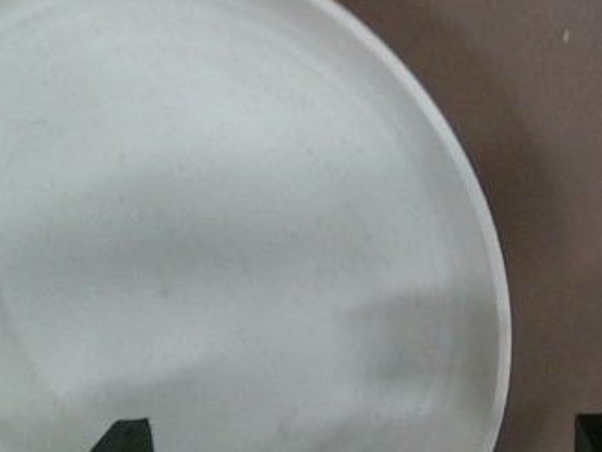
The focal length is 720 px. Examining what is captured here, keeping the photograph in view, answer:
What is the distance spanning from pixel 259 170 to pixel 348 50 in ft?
0.151

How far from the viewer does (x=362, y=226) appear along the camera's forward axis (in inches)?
7.62

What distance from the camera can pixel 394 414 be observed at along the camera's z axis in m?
0.202

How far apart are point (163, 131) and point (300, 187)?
0.041m

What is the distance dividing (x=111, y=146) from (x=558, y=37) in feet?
0.414

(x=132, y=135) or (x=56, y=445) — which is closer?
(x=132, y=135)

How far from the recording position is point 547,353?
0.191m

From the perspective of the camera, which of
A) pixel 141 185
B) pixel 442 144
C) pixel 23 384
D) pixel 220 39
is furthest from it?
pixel 23 384

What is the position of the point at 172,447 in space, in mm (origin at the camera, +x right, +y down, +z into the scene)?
(-37, 66, 228)

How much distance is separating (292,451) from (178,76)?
0.112 metres

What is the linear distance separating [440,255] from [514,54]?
0.182 ft

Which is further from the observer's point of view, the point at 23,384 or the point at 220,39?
the point at 23,384

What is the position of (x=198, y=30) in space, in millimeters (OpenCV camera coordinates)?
(-27, -52, 191)

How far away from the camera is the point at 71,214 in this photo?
8.65 inches

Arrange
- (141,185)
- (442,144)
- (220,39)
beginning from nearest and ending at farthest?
(442,144) < (220,39) < (141,185)

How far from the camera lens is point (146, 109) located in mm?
204

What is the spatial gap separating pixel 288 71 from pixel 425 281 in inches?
2.61

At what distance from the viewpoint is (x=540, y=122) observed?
0.176 m

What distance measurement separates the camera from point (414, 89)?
0.517 feet

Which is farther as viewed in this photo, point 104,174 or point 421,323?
point 104,174

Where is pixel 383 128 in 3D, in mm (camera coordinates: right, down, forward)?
(21, -25, 182)

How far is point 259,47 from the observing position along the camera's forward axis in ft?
0.615

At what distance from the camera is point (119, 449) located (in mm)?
144
